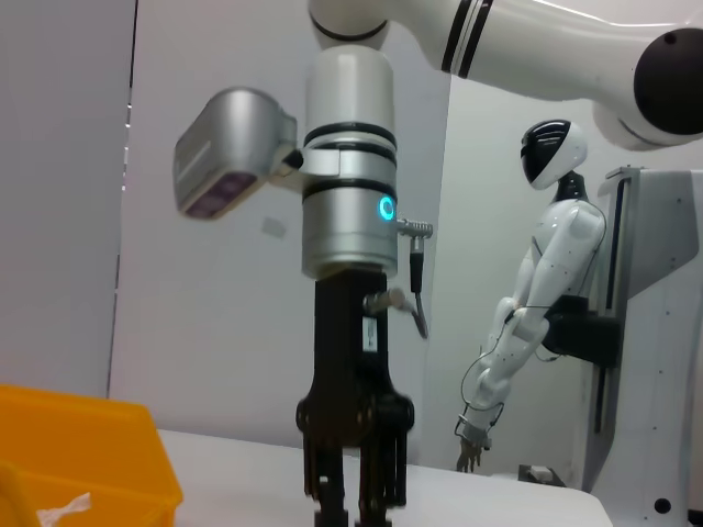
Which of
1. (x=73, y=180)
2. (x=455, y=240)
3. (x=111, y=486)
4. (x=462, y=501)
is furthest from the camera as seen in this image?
(x=455, y=240)

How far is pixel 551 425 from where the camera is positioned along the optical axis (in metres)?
2.488

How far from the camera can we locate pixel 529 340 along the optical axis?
73.67 inches

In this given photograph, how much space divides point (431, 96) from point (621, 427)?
1456mm

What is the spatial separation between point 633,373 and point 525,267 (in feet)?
1.497

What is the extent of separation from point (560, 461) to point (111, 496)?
2.296 meters

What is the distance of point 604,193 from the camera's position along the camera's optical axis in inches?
80.90

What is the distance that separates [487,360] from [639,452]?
49.1 cm

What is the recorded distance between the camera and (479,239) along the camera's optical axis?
2552 millimetres

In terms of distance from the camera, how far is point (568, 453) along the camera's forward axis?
2.480m

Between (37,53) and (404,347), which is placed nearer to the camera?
(37,53)

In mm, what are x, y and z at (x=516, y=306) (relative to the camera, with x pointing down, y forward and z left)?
(126, 2090, -538)

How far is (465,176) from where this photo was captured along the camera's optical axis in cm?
254.5

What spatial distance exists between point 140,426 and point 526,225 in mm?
2217

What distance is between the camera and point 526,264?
7.107ft

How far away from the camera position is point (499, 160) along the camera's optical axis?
8.270ft

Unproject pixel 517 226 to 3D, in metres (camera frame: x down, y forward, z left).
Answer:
(-0.150, 2.525, -0.653)

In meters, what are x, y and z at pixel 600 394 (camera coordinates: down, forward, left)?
(0.373, 1.963, -0.745)

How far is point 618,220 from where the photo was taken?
6.408ft

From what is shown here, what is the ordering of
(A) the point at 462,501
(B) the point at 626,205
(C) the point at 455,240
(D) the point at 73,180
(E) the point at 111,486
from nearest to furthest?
(E) the point at 111,486 < (A) the point at 462,501 < (D) the point at 73,180 < (B) the point at 626,205 < (C) the point at 455,240

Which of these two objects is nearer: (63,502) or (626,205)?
(63,502)

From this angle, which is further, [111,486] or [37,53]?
[37,53]

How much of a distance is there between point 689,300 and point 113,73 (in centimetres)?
165.9
